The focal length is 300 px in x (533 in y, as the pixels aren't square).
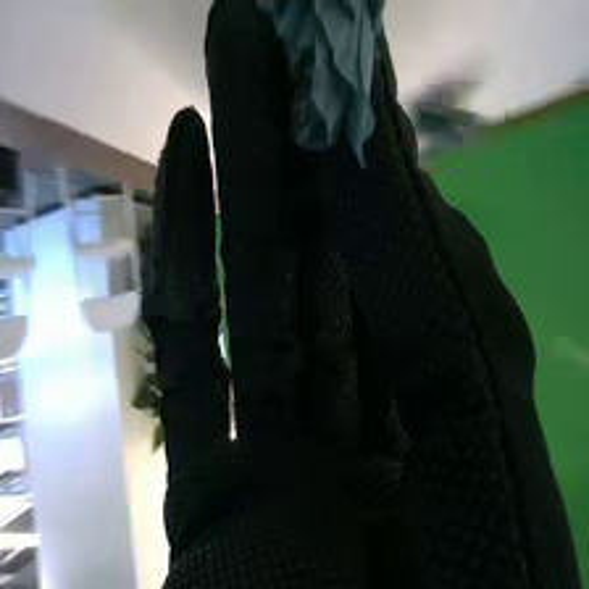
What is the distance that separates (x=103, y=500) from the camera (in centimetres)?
238.5

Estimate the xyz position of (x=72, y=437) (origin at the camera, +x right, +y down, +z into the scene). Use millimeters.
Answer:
(-1841, 670, 2407)

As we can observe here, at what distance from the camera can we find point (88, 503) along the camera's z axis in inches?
94.44

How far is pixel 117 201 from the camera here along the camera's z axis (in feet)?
8.071

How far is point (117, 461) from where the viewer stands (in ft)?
7.786

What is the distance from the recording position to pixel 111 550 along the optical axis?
2.384 metres

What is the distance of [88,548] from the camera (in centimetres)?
240.4

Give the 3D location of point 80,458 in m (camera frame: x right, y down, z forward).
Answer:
(-1.773, 0.765, 2.402)

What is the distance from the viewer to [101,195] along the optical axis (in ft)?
7.704

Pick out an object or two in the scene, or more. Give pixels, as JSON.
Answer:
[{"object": "blue flower", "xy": [329, 72]}]

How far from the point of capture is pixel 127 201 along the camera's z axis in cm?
254.1
